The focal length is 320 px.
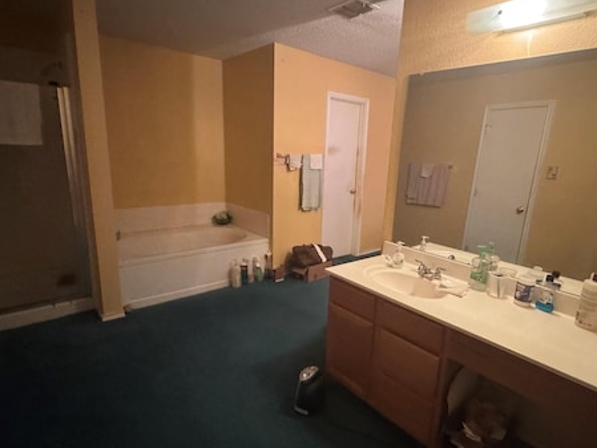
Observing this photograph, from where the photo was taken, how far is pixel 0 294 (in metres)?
2.91

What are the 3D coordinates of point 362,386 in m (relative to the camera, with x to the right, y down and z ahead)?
(0.37, 0.91, 1.75)

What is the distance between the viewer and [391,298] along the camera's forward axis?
1500 millimetres

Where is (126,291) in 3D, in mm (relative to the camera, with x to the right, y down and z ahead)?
(-1460, 595, 2956)

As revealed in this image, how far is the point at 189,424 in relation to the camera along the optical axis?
68.0 inches

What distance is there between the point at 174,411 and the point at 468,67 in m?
2.45

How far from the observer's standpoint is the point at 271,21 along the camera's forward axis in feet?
8.67

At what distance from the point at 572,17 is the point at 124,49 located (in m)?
3.62

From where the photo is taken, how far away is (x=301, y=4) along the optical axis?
2296mm

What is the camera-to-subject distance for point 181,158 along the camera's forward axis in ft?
12.6

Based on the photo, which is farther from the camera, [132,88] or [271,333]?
[132,88]

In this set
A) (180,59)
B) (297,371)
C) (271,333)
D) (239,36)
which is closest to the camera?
(297,371)

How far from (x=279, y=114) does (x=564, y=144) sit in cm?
256

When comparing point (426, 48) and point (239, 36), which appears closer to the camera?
point (426, 48)

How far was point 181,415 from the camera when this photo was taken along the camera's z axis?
1789 millimetres

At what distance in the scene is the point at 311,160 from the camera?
11.9 ft

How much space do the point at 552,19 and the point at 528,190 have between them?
76 cm

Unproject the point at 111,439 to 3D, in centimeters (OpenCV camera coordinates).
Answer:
(-90, 106, 166)

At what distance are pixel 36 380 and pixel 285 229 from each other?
91.2 inches

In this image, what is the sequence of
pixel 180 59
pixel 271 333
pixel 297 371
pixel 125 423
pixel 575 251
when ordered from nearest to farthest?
pixel 575 251
pixel 125 423
pixel 297 371
pixel 271 333
pixel 180 59

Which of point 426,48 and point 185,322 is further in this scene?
point 185,322

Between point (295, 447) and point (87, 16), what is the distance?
2.96 m

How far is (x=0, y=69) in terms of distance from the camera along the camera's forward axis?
9.18ft
